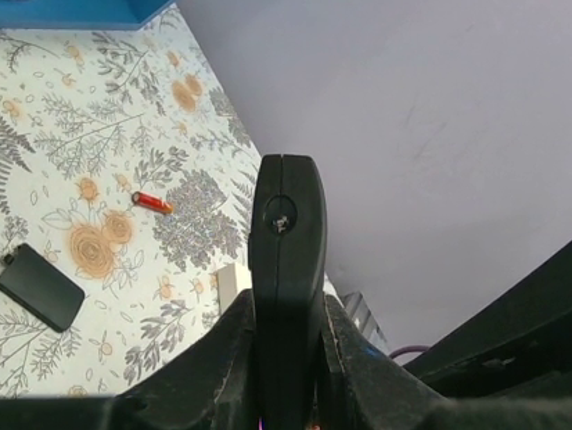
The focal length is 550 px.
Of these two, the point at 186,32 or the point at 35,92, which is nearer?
the point at 35,92

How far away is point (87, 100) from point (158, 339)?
223 mm

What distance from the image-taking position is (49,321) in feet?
1.162

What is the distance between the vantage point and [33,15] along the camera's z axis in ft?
1.508

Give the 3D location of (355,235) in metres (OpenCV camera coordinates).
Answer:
(0.102, 0.030, 0.798)

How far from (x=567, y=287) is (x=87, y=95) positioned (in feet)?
1.450

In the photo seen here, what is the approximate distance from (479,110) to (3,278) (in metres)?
0.582

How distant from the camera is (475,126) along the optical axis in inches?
27.70

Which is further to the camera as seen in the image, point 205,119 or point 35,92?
point 205,119

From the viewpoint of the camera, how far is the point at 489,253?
744 mm

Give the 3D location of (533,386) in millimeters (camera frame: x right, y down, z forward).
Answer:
(77, 53, 164)

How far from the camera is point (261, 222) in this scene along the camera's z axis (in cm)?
9.7

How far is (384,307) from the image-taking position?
0.818m

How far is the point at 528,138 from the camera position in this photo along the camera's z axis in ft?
2.252

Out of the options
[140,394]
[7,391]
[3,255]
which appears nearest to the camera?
[140,394]

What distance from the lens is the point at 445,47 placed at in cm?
69.0

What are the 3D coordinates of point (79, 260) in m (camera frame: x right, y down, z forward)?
(-0.153, 0.034, 0.404)

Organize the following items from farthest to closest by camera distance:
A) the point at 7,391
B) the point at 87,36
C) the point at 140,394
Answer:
the point at 87,36 → the point at 7,391 → the point at 140,394

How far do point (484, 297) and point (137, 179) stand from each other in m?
0.512

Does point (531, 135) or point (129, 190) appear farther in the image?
point (531, 135)

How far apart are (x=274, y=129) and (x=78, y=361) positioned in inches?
19.59

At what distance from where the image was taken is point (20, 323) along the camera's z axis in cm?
34.0

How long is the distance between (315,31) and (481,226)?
34.7cm
